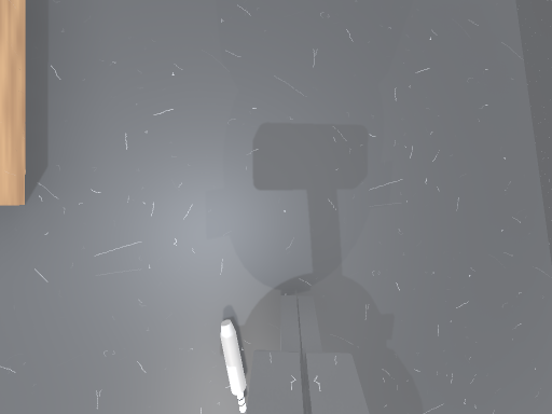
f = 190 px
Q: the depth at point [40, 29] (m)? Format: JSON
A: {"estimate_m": 0.092}
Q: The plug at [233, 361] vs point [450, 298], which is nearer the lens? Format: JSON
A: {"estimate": "plug at [233, 361]"}
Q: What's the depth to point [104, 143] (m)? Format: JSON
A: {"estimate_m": 0.098}
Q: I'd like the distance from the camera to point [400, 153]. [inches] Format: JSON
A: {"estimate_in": 4.7}
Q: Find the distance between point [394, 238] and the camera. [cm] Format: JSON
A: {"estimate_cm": 12.2}
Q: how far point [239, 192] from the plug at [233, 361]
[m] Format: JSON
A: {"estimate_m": 0.092}
